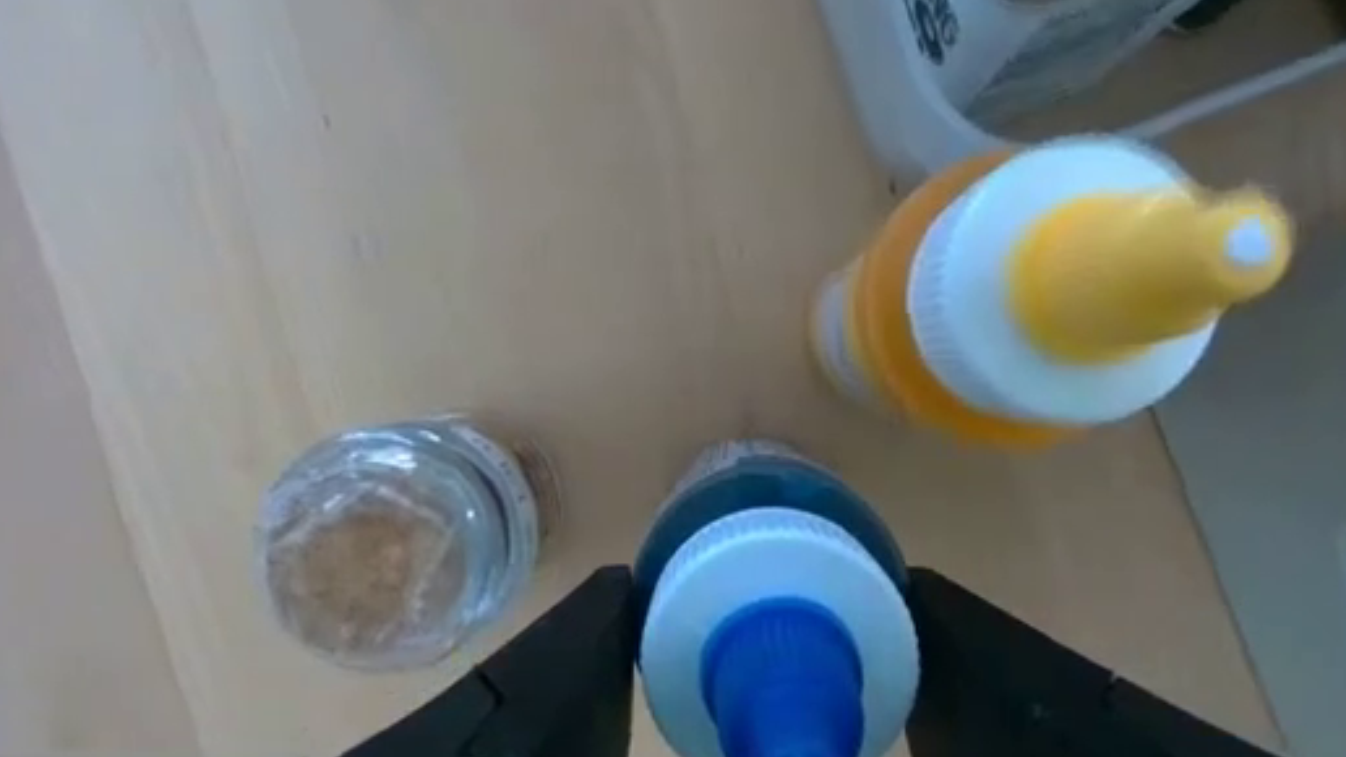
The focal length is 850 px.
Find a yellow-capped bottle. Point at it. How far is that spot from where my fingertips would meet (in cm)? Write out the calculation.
Where the fingertips would meet: at (761, 605), depth ≈ 11.0 cm
Yellow-capped bottle: at (1016, 319), depth ≈ 7.8 cm
Ahead = object depth − fingertip depth = 7.8 − 11.0 = -3.2 cm
Right of the fingertips ≈ 2.1 cm
Down from the fingertips ≈ -3.2 cm
Straight-line distance = √(ahead² + right² + down²) = √((-3.2)² + 2.1² + (-3.2)²) = 5.0 cm
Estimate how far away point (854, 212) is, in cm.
17.3
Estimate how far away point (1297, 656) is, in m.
0.156
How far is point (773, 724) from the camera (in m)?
0.071
